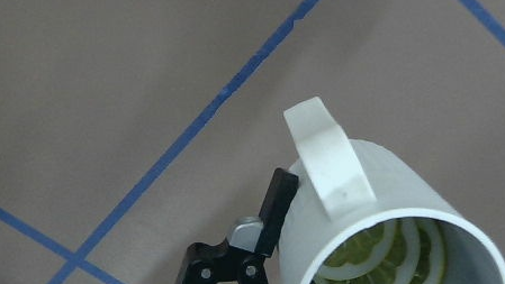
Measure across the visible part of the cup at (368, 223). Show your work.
Physical span ≈ 8.1 cm
Endpoints: (285, 223), (471, 223)
Span in the image = 471 - 285 = 186 px
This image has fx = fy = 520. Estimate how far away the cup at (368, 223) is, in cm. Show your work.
Depth = focal length × physical span / span in the image = 520 × 8.1 / 186 = 22.6 cm
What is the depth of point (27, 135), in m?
0.443
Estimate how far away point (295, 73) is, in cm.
44.8
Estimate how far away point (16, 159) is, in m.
0.449
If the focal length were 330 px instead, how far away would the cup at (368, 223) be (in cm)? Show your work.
Depth = focal length × physical span / span in the image = 330 × 8.1 / 186 = 14.4 cm
